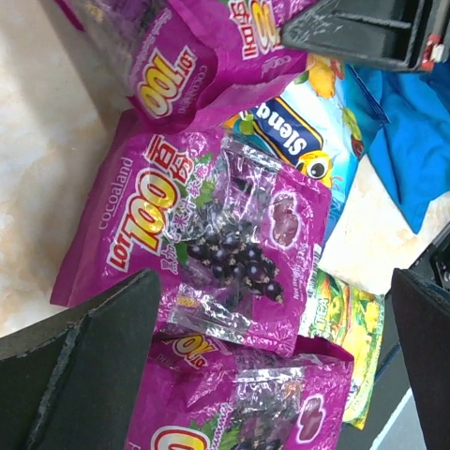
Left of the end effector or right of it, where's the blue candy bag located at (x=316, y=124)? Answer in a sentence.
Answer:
The lateral correction needed for the blue candy bag located at (x=316, y=124) is to the right.
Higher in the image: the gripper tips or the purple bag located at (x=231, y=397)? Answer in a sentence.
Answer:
In the image, the gripper tips appear higher than the purple bag located at (x=231, y=397).
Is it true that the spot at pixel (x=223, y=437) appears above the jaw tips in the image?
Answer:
No.
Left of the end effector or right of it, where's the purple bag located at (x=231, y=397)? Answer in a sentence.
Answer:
The lateral correction needed for the purple bag located at (x=231, y=397) is to the left.
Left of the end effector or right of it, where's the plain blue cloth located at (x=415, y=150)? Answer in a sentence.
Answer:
The lateral correction needed for the plain blue cloth located at (x=415, y=150) is to the right.
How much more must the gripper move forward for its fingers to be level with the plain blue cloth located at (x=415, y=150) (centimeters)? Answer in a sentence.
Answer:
Depth-wise, along the approach, the plain blue cloth located at (x=415, y=150) lies in front of the fingers by 30.3 cm.
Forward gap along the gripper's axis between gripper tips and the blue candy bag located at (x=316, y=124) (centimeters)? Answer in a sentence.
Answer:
The fingertips would come level with the blue candy bag located at (x=316, y=124) after a forward move of 18.6 cm.
